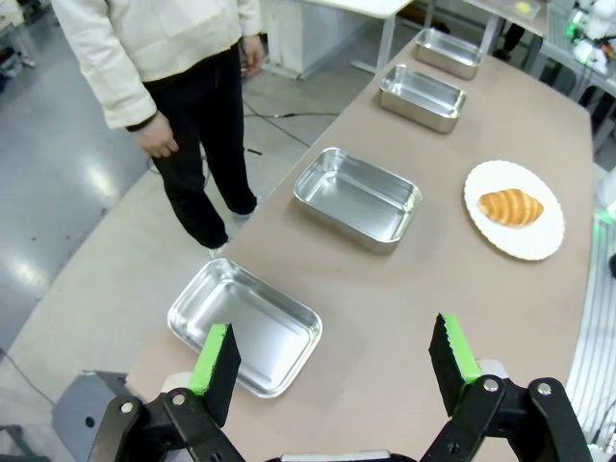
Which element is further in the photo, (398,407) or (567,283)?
(567,283)

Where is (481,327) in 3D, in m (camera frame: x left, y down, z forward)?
(-0.265, 0.140, 0.475)

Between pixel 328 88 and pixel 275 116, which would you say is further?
pixel 328 88

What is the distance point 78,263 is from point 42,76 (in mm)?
2379

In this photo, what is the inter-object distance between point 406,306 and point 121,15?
75.0 cm

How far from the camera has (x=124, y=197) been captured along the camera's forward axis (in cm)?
171.7

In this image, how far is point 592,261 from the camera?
26.90 inches

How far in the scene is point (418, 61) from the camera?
32.54 inches

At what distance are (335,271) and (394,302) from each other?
100 mm

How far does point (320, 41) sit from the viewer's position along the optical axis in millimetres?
2081

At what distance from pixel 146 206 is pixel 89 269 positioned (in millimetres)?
451

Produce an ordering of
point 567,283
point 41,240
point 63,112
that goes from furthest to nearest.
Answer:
1. point 63,112
2. point 41,240
3. point 567,283

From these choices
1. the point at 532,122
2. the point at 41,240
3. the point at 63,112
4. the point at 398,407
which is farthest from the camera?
the point at 63,112

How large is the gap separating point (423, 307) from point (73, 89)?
304.2 centimetres

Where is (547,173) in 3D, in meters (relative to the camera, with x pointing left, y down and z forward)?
(-0.529, -0.138, 0.637)

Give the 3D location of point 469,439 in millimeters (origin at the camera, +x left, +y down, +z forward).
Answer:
(-40, 50, 69)

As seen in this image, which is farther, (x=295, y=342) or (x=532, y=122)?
(x=532, y=122)

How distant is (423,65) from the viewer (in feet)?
2.68

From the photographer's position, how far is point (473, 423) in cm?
7.4

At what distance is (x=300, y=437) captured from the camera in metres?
0.40

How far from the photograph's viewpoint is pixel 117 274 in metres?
1.50

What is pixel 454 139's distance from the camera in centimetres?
67.8

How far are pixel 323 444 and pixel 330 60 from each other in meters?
2.44
